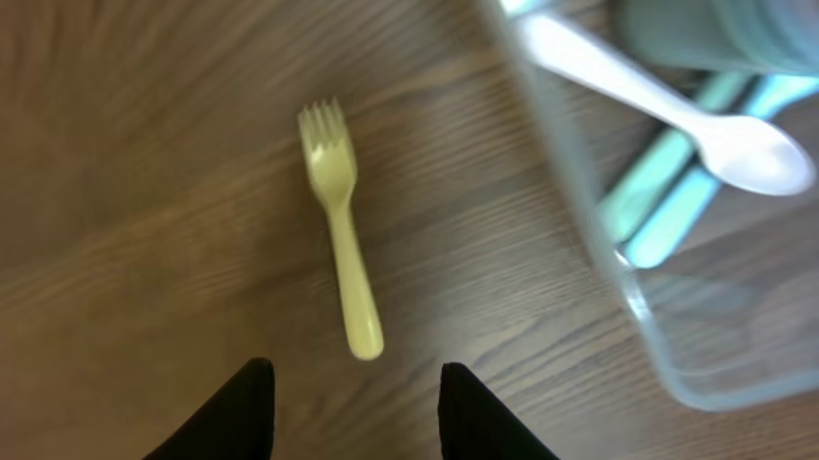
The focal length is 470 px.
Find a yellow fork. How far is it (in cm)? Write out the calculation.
Pixel: (324, 140)
Edges: (319, 103), (370, 358)
Span in pixels = sqrt((370 - 319)**2 + (358 - 103)**2) = 260 px
Actual span ~ 15.9 cm
Depth = focal length * actual span / span in pixels = 470 * 15.9 / 260 = 28.7 cm
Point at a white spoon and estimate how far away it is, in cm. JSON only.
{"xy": [753, 157], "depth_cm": 24.3}
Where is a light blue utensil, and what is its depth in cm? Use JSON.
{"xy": [782, 89], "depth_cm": 23.4}
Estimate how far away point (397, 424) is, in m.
0.32
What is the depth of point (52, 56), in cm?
26.5
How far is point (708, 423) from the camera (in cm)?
29.8
